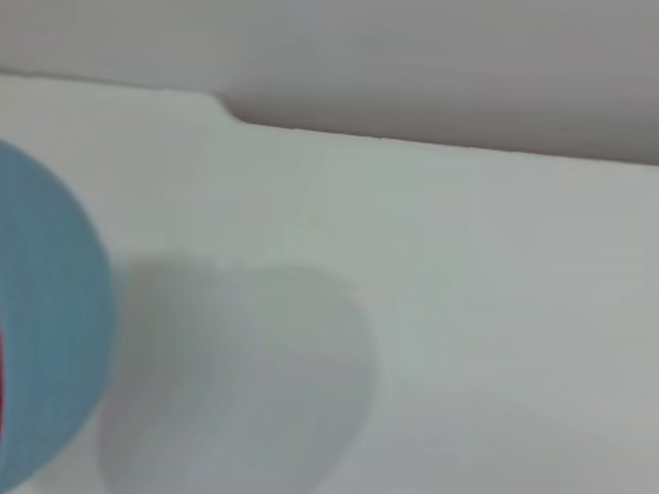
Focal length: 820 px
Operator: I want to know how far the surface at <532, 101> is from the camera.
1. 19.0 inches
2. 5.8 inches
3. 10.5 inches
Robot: 1.
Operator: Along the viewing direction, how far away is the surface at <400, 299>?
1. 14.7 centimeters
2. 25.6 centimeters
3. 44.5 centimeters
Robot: 3.
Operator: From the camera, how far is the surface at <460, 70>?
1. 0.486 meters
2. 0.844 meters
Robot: 1.
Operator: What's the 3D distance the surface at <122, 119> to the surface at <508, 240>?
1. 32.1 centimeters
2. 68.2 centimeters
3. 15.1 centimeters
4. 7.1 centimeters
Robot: 1.
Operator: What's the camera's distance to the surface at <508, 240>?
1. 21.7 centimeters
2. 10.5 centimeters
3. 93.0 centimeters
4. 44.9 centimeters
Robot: 4.
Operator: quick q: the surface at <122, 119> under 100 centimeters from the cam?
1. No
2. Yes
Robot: 2.
